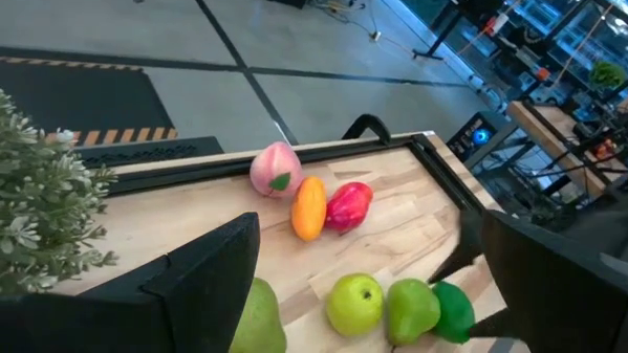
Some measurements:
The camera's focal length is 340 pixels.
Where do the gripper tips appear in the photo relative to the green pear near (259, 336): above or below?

The gripper tips appear above the green pear near (259, 336) in the photo.

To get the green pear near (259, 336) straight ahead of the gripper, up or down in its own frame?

Move the gripper down.

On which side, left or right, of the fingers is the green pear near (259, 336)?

Going by the photo, left.

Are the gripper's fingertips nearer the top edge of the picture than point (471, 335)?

Yes.

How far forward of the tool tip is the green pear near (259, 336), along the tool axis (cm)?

Something like 15.6 cm.

